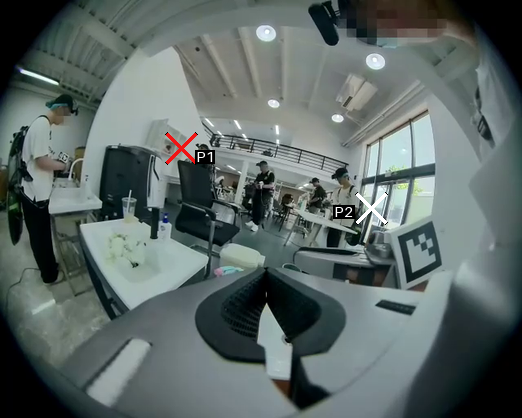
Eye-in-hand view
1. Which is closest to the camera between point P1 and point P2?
point P1
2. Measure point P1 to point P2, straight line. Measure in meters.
6.36
